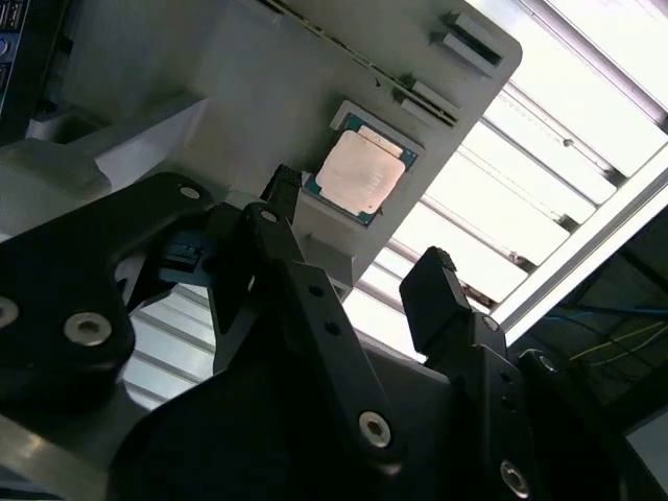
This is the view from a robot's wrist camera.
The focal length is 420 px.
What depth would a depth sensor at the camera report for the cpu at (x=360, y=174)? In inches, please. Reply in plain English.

9.6 inches or so.

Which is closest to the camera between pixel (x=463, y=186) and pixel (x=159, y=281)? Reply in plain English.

The nearer one is pixel (x=159, y=281).

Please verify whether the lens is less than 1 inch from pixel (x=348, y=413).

No

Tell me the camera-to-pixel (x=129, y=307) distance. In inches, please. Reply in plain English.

It's 3.6 inches away.

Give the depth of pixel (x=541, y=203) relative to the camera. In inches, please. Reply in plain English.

Looks like 10.8 inches.

